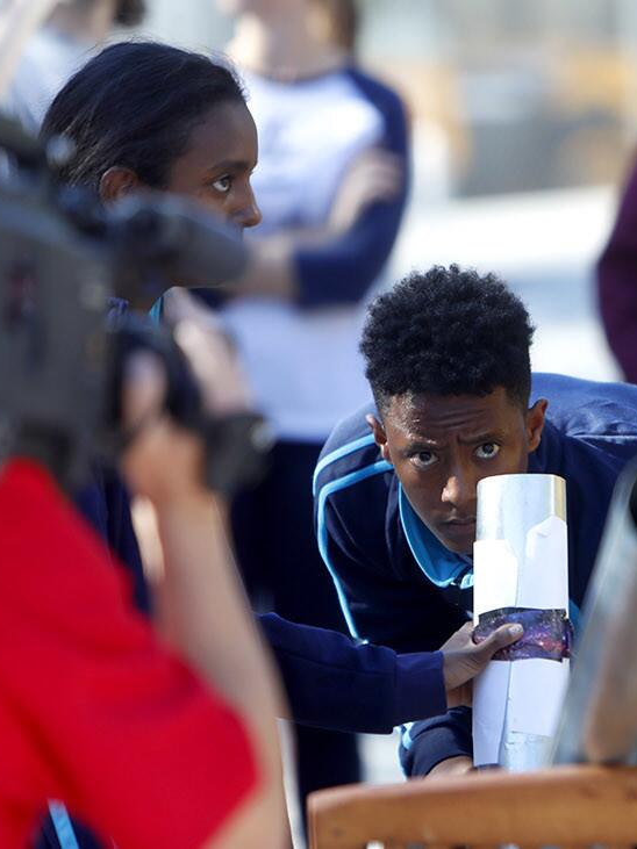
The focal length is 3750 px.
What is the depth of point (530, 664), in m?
4.54
